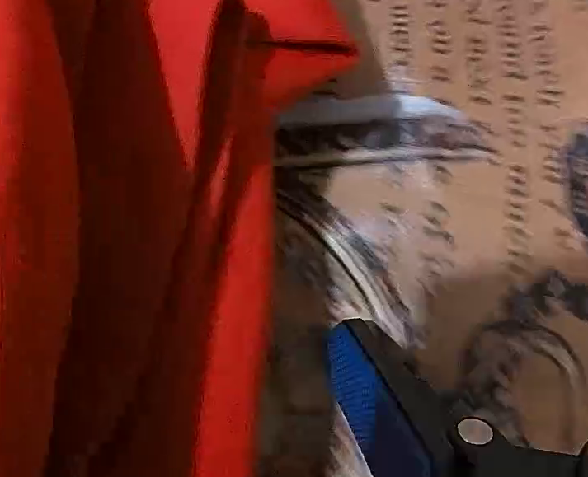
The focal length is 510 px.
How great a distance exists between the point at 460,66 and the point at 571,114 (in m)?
0.034

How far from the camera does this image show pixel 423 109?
12.3 centimetres

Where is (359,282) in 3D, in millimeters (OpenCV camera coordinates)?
(16, 10, 118)

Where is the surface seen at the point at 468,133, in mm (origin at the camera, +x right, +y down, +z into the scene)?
(45, -25, 121)

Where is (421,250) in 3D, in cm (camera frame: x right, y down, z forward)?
(3.0, 0.3, 11.7)

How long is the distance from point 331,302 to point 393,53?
0.065m

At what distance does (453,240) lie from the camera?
0.383ft

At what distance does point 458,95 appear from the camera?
0.122m

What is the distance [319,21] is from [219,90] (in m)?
0.030

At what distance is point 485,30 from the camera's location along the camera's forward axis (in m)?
0.125

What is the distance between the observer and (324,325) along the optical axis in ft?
0.382

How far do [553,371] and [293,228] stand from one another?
0.074 metres

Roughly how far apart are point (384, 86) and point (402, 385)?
0.237ft

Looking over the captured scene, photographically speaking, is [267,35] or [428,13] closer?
[267,35]

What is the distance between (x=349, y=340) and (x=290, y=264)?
0.025 m

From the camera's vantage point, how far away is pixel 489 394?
0.109 m

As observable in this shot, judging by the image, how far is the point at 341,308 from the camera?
0.383ft

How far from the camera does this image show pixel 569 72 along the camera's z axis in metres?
0.120

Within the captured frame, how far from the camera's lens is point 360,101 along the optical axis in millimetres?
124
